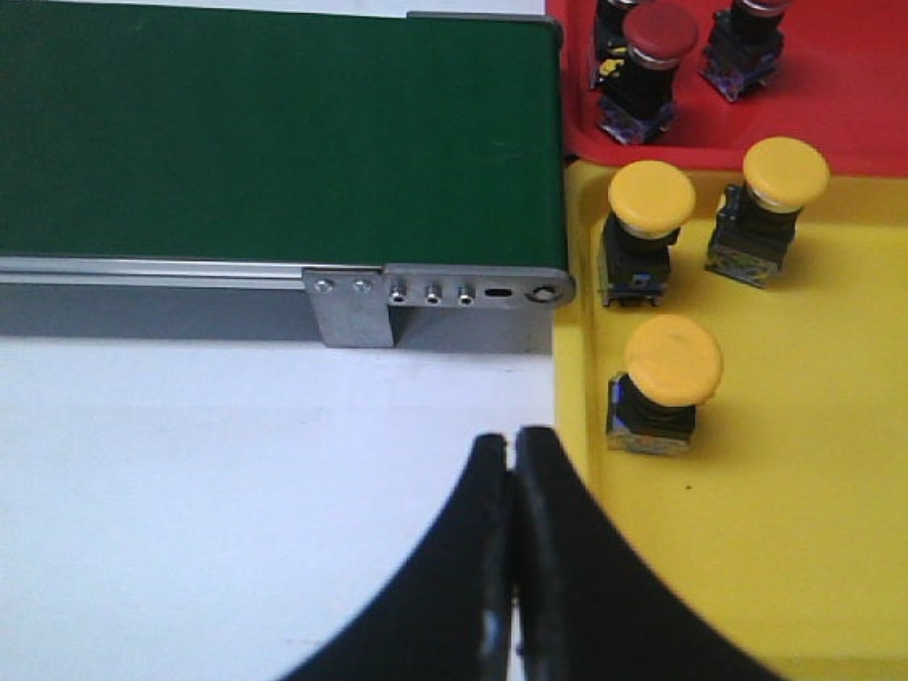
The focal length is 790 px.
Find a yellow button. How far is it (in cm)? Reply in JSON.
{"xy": [671, 355], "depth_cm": 30.3}
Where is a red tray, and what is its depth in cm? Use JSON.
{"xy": [905, 76], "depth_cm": 49.4}
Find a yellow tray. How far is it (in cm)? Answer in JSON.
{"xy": [841, 520], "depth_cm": 34.7}
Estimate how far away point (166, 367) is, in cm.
37.3
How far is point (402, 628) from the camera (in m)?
0.068
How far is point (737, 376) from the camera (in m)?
0.382
